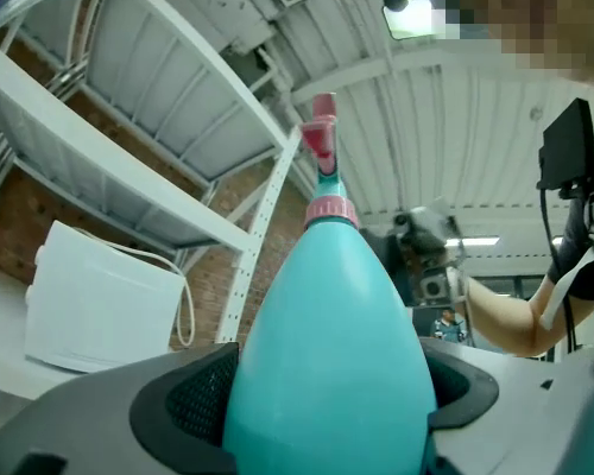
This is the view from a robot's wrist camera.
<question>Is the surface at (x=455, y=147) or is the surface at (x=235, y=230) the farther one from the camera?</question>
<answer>the surface at (x=455, y=147)</answer>
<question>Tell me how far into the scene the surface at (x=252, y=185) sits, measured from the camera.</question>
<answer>4.7ft</answer>
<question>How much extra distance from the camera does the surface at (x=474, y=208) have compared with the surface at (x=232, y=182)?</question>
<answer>1.6ft</answer>
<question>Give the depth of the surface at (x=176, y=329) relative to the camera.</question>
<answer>2.8ft</answer>
